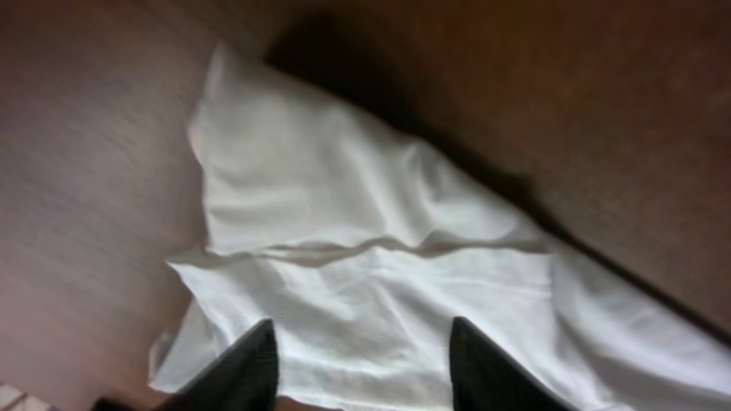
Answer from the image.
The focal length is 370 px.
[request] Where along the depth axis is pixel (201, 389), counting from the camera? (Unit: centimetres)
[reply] Close to 6.1 centimetres.
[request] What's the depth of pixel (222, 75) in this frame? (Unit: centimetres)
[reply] Somewhere near 14.3 centimetres.
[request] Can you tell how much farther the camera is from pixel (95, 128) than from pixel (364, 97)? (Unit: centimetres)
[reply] Something like 3.2 centimetres.
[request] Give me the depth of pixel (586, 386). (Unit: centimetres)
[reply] About 18.9 centimetres.
